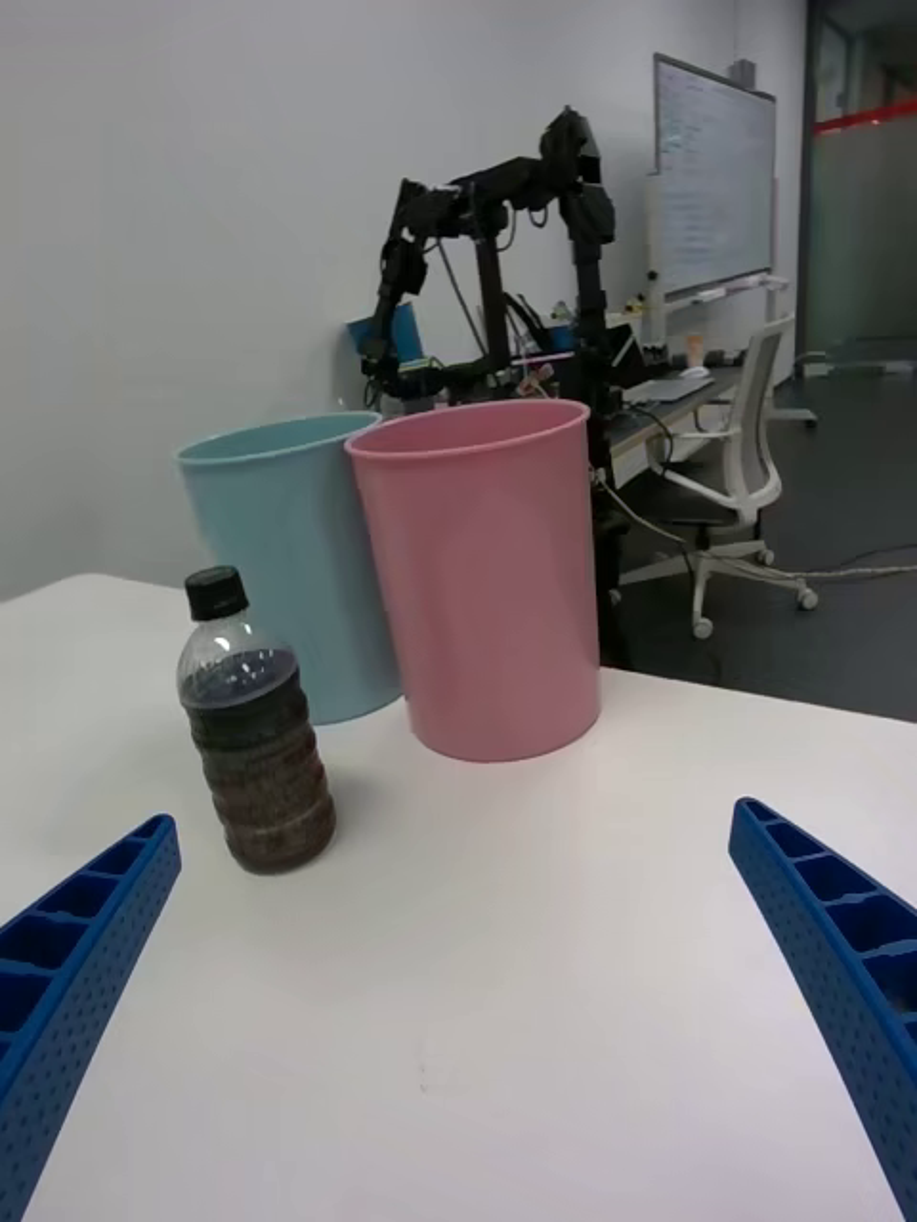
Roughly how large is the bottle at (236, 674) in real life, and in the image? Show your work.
Physical size ≈ 18.2 cm
Endpoints: (203, 572), (297, 863)
Apparent size = √((297 - 203)² + (863 - 572)²) = 306 px
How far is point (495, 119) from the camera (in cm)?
255.9
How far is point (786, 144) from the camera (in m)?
5.201
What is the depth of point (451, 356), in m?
2.523
